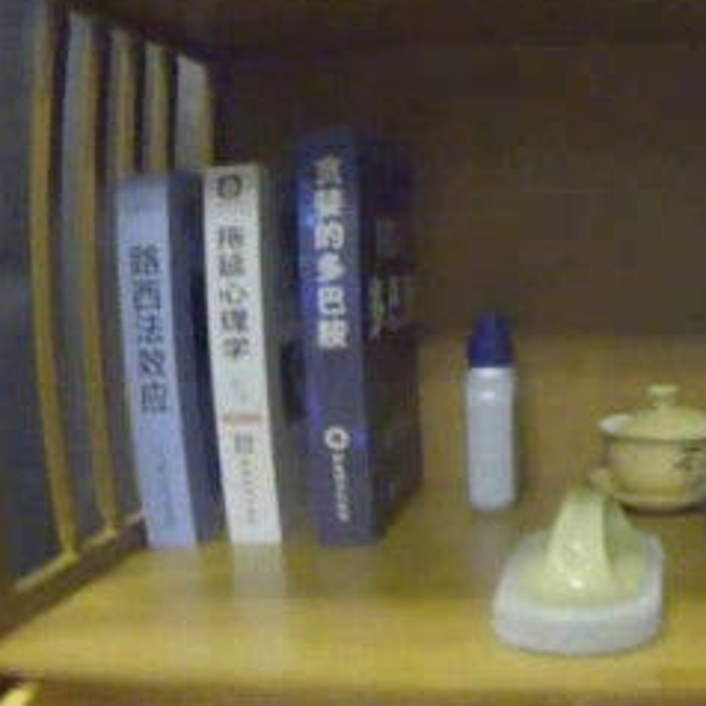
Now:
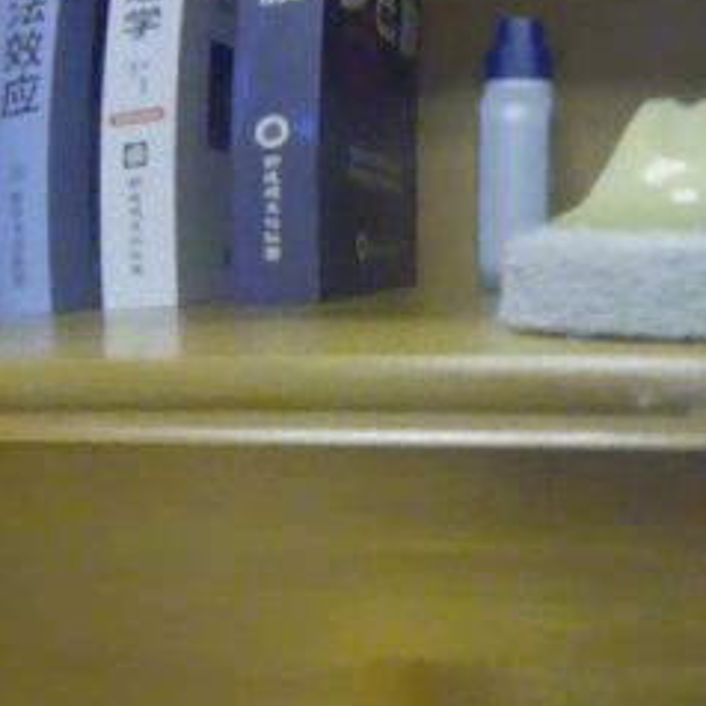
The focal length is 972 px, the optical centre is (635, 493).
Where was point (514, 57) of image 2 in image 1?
[487, 348]
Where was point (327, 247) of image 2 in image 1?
[375, 508]
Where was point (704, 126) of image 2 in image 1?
[590, 523]
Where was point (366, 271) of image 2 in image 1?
[396, 505]
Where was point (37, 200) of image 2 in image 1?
[177, 471]
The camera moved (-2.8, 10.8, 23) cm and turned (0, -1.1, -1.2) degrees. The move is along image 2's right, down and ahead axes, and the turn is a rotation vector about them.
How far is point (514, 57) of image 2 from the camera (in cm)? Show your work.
Match in image 1: (487, 348)
Lens distortion: too large to triangulate
Depth ≈ 37.5 cm
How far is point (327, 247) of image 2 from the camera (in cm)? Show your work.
Match in image 1: (375, 508)
Lens distortion: too large to triangulate
Depth ≈ 33.8 cm
